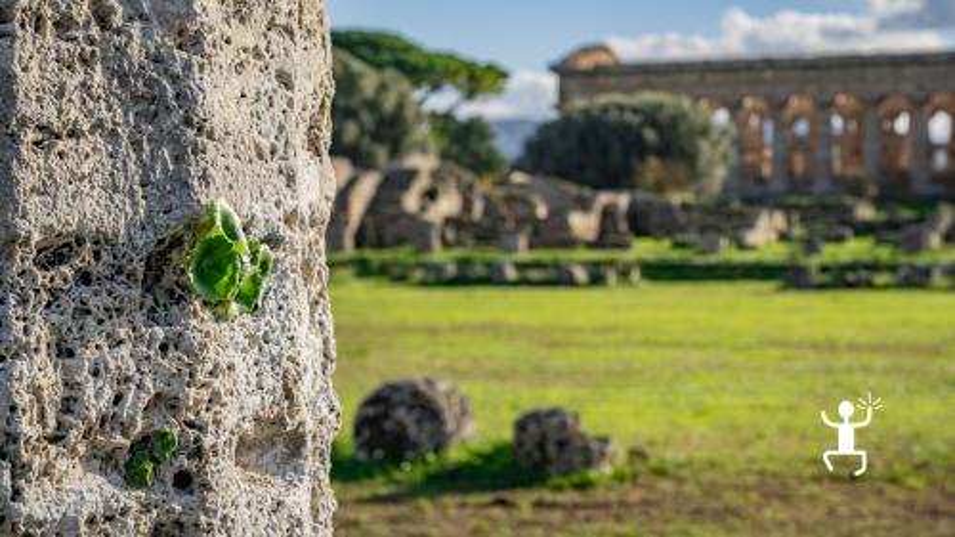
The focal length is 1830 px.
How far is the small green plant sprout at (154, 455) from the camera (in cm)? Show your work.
Opposite edges: (173, 430), (126, 482)
True size ≈ 8.5 cm
Size in pixels = √((173 − 126)² + (482 − 430)²) = 70 px
Depth = focal length × true size ÷ size in pixels = 1830 × 8.5 ÷ 70 = 222.2 cm
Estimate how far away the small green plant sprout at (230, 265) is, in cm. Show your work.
Opposite edges: (225, 201), (225, 317)
True size ≈ 14.3 cm
Size in pixels = 317 − 201 = 116 px
Depth = focal length × true size ÷ size in pixels = 1830 × 14.3 ÷ 116 = 225.6 cm
